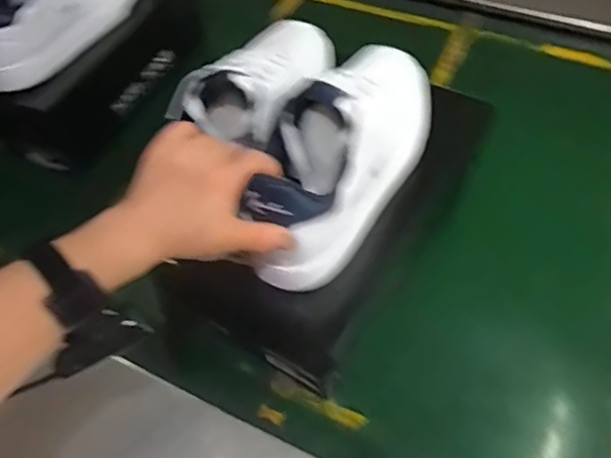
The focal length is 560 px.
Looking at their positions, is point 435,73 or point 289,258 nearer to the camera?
point 289,258

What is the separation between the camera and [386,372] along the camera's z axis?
0.584 m

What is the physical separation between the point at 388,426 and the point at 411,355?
76 millimetres

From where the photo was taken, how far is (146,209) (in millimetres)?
395

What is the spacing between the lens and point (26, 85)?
2.147 feet

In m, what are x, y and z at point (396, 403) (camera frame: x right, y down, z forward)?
(0.093, 0.178, 0.570)

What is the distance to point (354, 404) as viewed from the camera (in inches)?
22.41

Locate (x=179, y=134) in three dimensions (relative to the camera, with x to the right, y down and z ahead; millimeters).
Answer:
(-96, -72, 426)

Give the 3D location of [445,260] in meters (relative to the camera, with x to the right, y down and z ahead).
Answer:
(0.156, 0.035, 0.621)

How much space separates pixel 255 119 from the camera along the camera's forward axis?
0.475 metres

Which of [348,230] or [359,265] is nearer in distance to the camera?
[348,230]

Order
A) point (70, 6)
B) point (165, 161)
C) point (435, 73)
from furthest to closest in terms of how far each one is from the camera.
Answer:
point (435, 73), point (70, 6), point (165, 161)

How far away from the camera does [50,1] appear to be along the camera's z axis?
639 millimetres

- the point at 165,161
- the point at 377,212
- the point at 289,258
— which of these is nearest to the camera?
the point at 165,161

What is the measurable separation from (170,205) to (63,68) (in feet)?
1.265

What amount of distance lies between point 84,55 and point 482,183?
50.3 cm

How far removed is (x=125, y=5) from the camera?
0.733 m

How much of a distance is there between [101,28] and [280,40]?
0.264 m

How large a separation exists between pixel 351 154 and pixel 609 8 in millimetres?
802

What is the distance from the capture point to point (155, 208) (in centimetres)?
39.4

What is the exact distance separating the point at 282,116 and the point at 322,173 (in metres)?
0.068

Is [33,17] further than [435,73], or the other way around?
[435,73]

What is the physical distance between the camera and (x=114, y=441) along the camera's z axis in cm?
66.9
